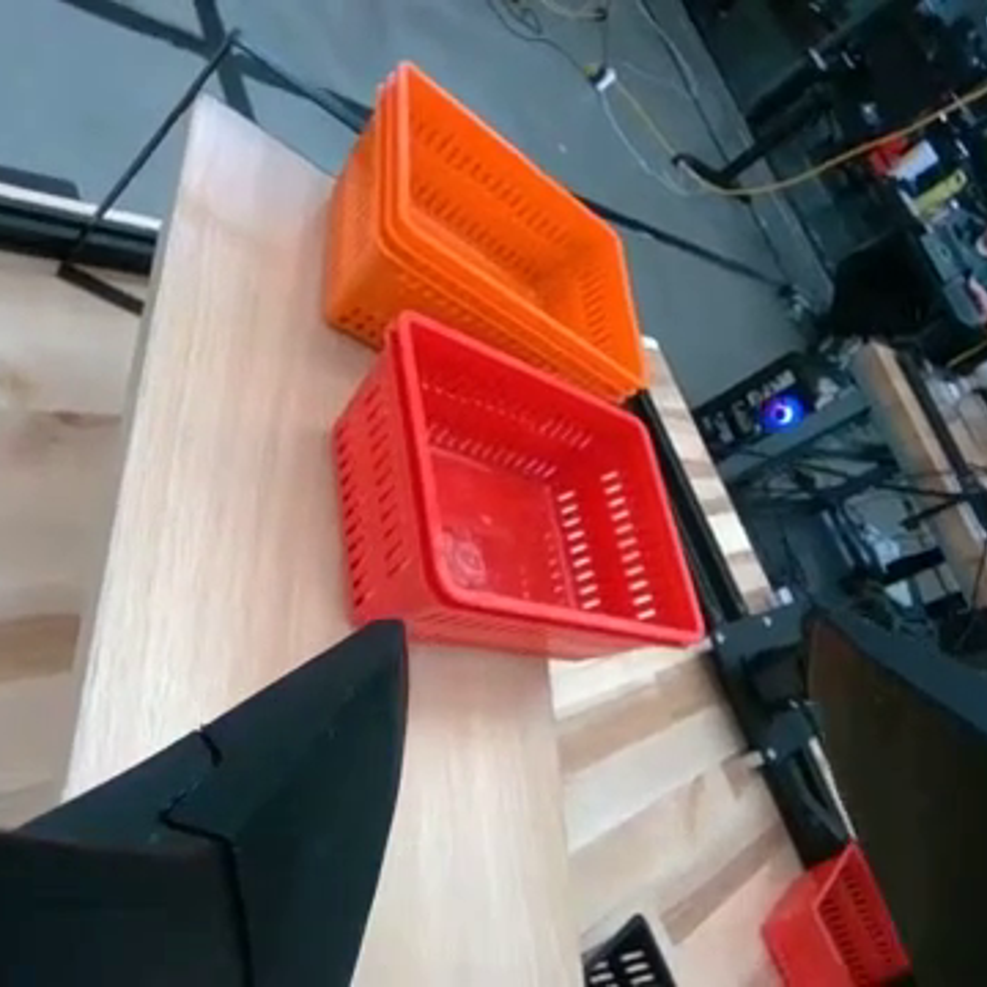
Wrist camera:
Best lateral move for the gripper to clear the orange basket @ (418, 237): right.
Decreasing the gripper's distance from the red basket @ (508, 533) requires a lateral move to the left.
best vertical move in the frame to get away from the orange basket @ (418, 237): down
Along the image's vertical axis, the orange basket @ (418, 237) is displaced from the red basket @ (508, 533) in this direction: up.
